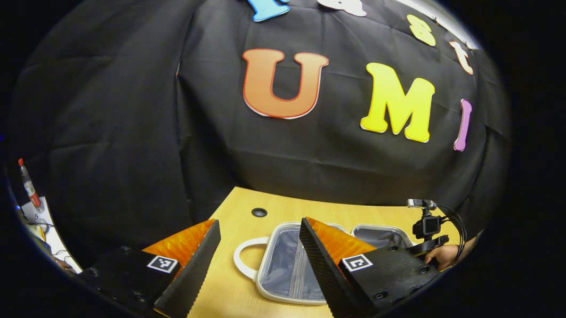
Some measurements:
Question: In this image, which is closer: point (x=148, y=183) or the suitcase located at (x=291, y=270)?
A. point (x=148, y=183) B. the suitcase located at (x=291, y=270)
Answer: B

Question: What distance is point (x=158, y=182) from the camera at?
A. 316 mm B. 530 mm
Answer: B

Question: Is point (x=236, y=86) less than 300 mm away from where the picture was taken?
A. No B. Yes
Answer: A

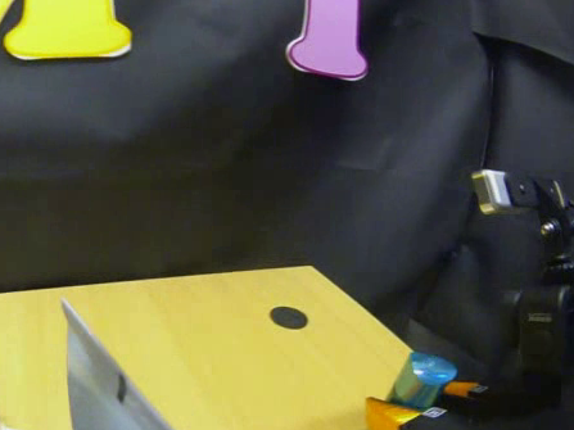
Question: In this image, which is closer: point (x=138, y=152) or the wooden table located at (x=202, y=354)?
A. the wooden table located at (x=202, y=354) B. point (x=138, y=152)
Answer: A

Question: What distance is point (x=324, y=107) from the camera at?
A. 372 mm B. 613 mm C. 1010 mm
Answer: B

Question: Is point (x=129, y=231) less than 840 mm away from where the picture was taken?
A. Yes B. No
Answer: A

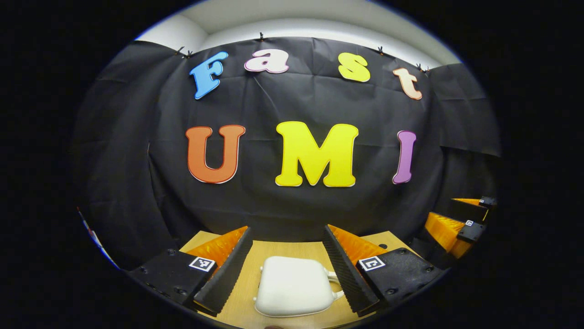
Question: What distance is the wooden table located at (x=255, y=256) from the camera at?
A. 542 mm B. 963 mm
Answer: A

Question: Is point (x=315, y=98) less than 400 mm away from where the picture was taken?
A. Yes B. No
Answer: B

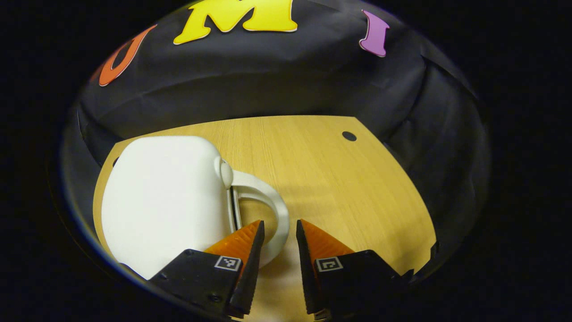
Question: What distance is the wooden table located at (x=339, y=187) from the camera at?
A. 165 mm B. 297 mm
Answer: B

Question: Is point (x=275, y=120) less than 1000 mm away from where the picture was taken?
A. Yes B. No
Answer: A

